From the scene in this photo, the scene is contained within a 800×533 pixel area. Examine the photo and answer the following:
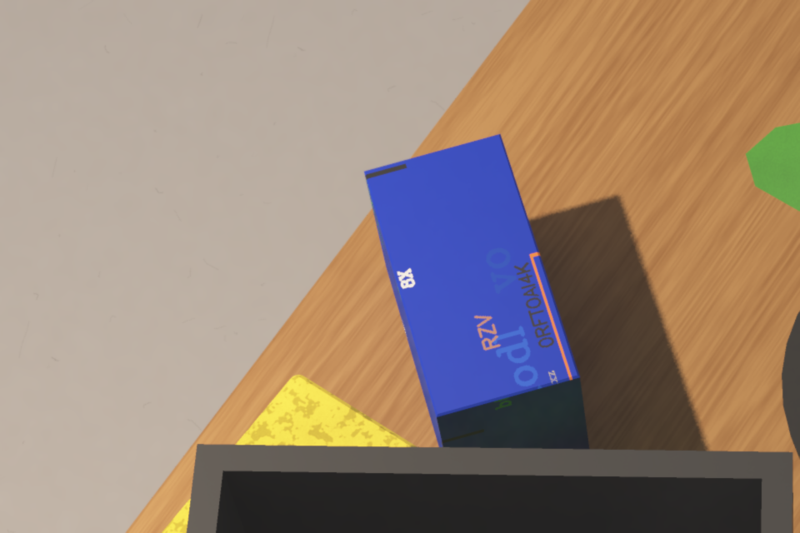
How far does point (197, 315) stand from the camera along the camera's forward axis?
2346mm

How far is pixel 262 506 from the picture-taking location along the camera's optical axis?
104.2cm

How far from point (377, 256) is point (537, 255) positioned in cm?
12.0

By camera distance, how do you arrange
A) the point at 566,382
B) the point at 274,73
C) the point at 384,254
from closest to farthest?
the point at 566,382, the point at 384,254, the point at 274,73

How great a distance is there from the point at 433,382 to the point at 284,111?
126.0 cm

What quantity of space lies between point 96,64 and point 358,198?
0.26m

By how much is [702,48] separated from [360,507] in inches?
15.41

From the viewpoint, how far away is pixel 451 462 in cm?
101.2

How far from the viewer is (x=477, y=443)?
1210 millimetres

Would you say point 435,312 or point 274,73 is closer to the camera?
point 435,312

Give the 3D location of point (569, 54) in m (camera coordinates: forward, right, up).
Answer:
(1.359, 0.076, 0.095)

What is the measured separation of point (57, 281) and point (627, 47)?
109.1 cm

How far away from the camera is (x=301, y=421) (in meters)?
1.25

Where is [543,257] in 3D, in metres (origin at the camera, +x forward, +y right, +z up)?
(1.306, 0.062, 0.004)

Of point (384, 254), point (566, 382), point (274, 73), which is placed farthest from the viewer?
point (274, 73)

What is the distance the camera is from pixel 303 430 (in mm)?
1244

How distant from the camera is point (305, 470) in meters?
1.02

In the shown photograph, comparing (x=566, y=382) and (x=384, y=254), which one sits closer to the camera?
(x=566, y=382)

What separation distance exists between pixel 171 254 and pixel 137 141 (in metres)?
0.11

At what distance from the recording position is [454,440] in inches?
47.36

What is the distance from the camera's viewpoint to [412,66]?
96.19 inches

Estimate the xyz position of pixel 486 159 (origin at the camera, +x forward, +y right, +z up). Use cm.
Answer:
(124.1, 3.5, 4.4)
